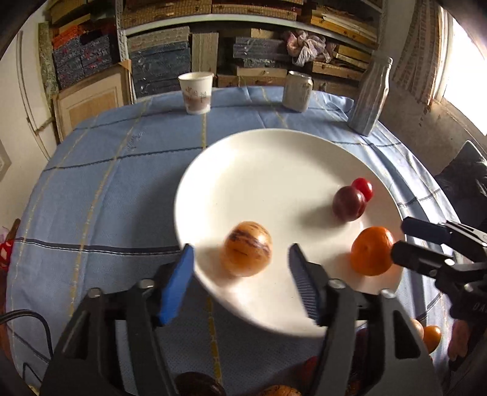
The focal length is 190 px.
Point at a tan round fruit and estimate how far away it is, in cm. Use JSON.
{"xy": [246, 253], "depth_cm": 12.1}
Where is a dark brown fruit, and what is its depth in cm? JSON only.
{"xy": [349, 201], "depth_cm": 16.9}
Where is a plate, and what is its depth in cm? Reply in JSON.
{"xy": [279, 179], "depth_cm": 22.8}
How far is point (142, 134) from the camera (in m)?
0.305
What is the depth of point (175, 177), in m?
0.233
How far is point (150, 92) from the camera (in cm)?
97.9
